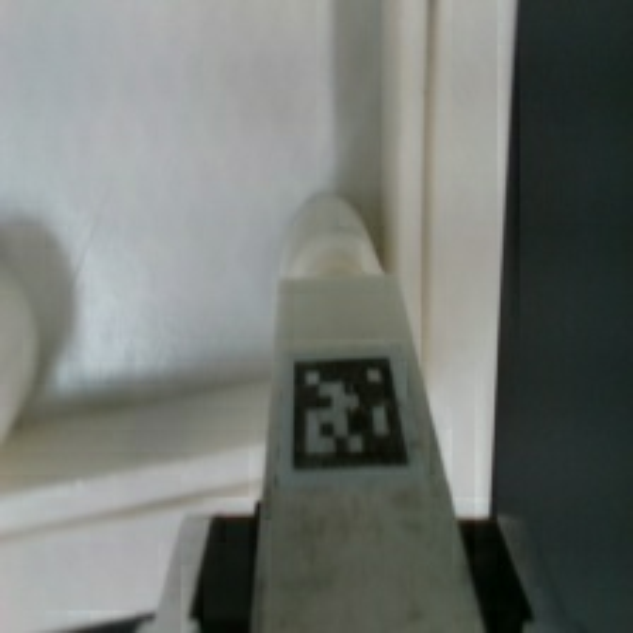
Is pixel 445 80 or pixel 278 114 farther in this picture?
pixel 278 114

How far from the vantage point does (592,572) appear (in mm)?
190

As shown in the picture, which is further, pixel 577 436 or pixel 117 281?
pixel 577 436

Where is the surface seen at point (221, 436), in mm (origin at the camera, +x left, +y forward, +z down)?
(31, 139, 22)

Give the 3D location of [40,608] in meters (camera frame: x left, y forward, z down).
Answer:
(0.088, 0.140, 0.053)

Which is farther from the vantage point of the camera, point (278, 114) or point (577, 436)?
point (577, 436)

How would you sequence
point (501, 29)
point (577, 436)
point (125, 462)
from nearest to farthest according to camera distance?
point (501, 29) → point (125, 462) → point (577, 436)

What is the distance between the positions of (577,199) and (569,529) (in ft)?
0.26

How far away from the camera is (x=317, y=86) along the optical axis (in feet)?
0.45

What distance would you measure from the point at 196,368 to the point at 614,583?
7.18 inches

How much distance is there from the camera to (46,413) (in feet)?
0.50

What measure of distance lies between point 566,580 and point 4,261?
0.22 m

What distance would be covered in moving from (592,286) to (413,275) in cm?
8.2

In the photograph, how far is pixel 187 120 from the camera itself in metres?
0.14

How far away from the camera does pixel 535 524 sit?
0.598 ft

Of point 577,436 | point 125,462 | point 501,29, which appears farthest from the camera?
point 577,436

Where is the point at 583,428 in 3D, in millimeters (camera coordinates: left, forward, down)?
(-103, 176, 26)

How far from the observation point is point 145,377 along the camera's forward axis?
15.2 centimetres

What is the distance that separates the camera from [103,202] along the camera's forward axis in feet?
0.46

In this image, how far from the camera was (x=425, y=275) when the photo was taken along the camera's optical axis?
0.413ft

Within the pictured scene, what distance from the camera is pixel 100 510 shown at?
134 mm

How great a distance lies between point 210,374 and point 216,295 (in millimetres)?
16

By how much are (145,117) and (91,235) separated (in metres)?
0.03
